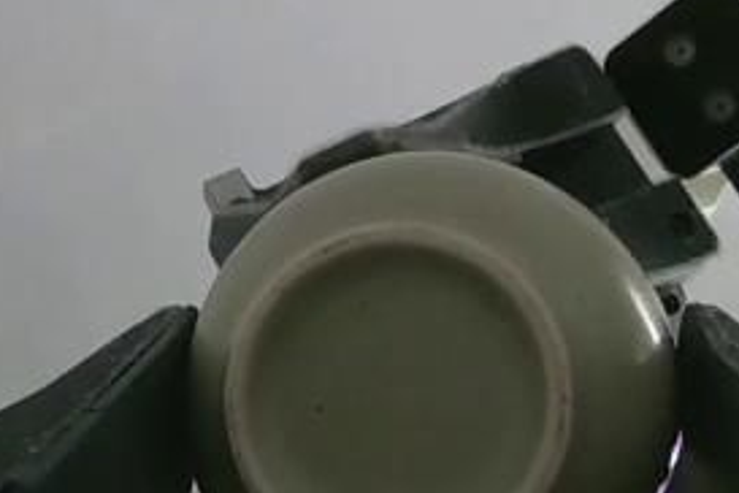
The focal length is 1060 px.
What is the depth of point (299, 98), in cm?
70.8
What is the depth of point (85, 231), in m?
0.711
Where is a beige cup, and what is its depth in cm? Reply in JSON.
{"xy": [434, 429], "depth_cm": 11.7}
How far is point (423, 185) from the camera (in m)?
0.126
